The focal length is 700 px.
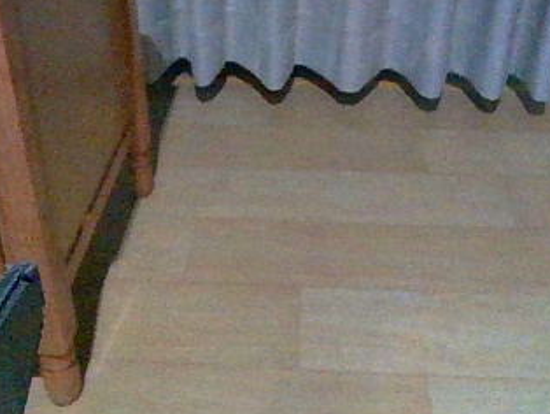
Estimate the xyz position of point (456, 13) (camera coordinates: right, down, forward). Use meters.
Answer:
(0.296, -0.316, 1.116)

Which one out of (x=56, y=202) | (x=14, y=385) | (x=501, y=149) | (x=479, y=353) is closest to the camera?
(x=14, y=385)

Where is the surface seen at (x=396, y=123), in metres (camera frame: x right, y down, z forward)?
(0.206, -0.142, 1.179)

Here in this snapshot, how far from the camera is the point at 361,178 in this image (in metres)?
1.052

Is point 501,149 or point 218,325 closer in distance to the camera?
point 218,325

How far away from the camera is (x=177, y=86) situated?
1.287 meters

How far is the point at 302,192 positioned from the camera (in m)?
1.023

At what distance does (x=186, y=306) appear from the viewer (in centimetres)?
84.0

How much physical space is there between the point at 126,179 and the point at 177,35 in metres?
0.278

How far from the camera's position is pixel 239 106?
4.043 ft

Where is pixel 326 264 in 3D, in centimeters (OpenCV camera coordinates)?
(6.5, 7.1, 90.2)

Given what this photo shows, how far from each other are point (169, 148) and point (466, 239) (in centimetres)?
48.1

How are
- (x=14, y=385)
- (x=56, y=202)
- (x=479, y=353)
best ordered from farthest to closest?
1. (x=479, y=353)
2. (x=56, y=202)
3. (x=14, y=385)

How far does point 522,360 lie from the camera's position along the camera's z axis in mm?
779

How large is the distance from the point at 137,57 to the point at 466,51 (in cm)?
58.1

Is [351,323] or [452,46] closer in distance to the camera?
[351,323]

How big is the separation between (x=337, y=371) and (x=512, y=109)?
0.666 metres

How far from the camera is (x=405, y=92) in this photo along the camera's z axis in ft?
4.178

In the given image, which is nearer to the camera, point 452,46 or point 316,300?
point 316,300

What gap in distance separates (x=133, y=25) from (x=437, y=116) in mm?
579

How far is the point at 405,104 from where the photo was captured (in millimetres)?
1236

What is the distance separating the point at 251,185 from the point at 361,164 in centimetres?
17.8

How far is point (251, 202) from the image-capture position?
1003 millimetres
